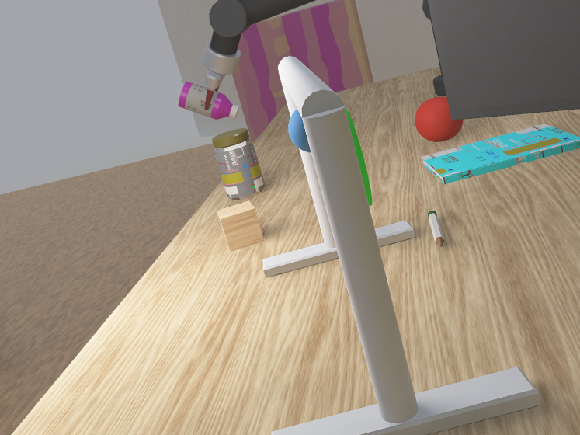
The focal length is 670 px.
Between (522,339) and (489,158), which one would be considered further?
(489,158)

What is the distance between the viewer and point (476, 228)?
2.221ft

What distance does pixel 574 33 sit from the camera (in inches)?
26.25

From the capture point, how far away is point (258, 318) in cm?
61.3

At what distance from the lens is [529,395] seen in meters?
0.393

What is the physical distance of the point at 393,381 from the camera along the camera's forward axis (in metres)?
0.389

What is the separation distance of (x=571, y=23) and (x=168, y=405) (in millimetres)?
520

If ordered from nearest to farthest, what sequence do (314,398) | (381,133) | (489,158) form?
(314,398) < (489,158) < (381,133)

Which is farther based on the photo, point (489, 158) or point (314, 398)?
point (489, 158)

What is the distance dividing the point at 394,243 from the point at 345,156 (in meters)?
0.360

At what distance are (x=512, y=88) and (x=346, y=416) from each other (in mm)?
459

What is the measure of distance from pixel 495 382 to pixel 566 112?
0.714m

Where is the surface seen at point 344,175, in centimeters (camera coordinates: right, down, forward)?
(2.8, -2.2, 35.3)

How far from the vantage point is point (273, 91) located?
102.06 inches

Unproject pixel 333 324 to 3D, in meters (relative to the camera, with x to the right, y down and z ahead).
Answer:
(0.036, 0.089, 0.564)

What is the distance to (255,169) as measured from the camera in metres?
1.023

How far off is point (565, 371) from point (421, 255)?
0.792ft

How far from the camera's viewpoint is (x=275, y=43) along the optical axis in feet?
8.303

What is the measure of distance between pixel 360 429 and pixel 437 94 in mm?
1102

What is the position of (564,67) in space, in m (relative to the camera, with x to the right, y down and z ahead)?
(0.279, -0.152, 0.687)

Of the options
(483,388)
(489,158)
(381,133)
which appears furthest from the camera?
(381,133)

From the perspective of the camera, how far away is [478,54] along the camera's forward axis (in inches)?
29.24
